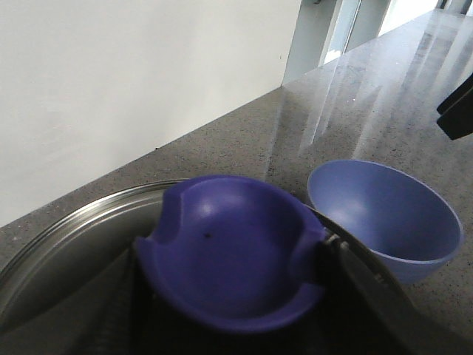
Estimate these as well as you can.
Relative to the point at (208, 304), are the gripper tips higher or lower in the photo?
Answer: Higher.
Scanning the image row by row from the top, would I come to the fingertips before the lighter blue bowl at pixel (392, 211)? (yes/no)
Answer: No.
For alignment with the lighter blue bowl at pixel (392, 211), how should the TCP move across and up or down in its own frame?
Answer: Right: 17.6 cm / down: 12.1 cm.
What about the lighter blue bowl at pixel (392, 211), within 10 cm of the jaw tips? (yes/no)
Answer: No.
